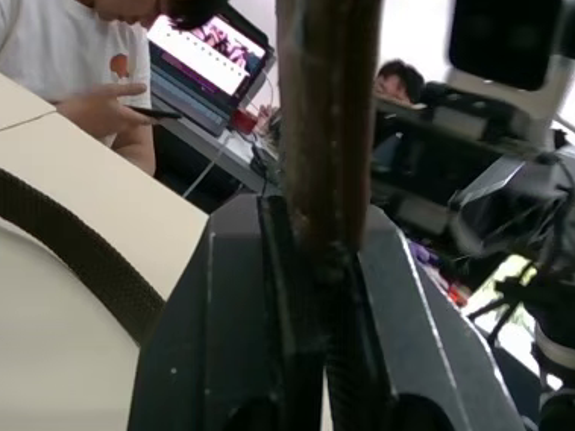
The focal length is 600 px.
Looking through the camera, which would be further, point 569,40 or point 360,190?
point 569,40

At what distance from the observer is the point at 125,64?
1.127 m

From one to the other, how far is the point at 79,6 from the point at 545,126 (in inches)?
37.79

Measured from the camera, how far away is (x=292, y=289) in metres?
0.067

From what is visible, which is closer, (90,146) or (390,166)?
(390,166)

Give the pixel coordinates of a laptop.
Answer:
[208,70]

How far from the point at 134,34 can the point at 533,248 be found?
0.987 meters

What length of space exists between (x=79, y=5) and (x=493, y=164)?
3.156 feet

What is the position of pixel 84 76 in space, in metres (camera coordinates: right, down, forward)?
(-0.376, -0.256, 1.078)

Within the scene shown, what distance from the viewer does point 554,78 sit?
0.221 meters

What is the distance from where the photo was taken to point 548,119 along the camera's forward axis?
23.4cm

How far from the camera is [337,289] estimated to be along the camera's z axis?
2.73 inches

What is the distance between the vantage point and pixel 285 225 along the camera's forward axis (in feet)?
0.253

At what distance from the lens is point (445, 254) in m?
0.239

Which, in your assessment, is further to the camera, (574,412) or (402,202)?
(574,412)

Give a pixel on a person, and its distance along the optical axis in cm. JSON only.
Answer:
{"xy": [73, 2], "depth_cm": 100.0}

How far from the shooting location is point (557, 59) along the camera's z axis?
0.216 meters

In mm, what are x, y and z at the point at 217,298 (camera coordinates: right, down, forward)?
(-8, 9, 66)
